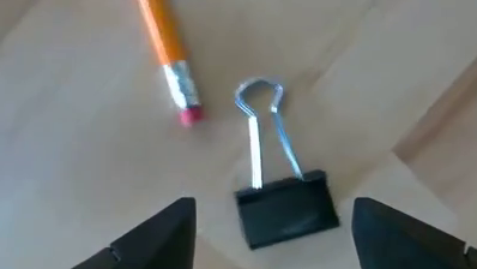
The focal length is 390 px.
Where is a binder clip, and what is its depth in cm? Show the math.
Location: (285, 207)
Endpoints: (250, 79), (294, 238)
Apparent size = √((294 - 250)² + (238 - 79)²) = 165 px
Actual size ≈ 5.9 cm
Distance = focal length × actual size / apparent size = 390 × 5.9 / 165 = 13.9 cm
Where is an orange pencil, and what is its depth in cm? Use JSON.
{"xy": [157, 18], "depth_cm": 12.5}
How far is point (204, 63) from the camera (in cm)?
13.4
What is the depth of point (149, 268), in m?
0.066
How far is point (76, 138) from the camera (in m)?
0.133
